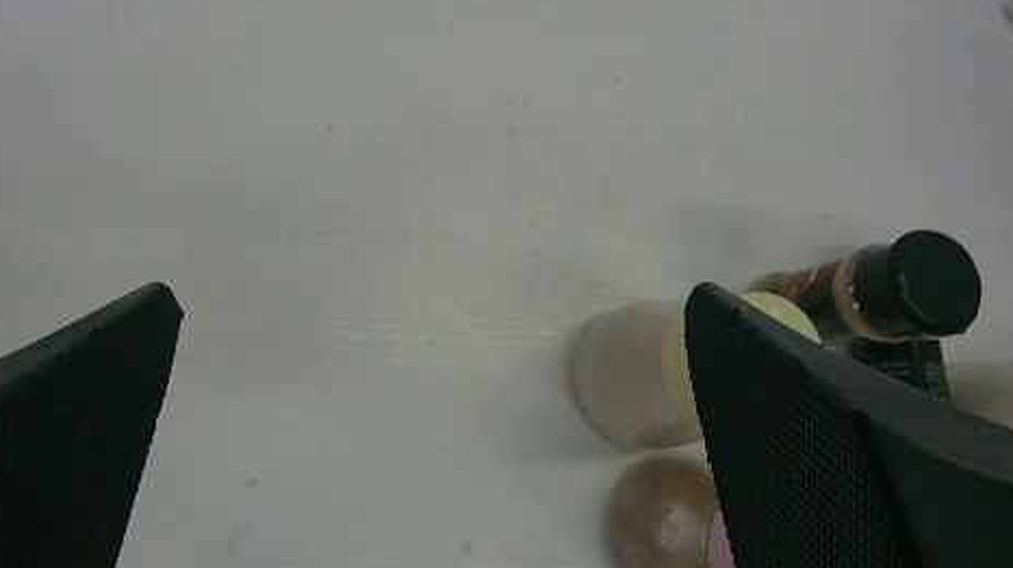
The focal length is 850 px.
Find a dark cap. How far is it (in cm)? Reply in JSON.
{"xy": [918, 289], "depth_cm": 31.4}
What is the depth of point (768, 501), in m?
0.113
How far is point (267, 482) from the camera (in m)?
0.338
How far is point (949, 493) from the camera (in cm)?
7.3
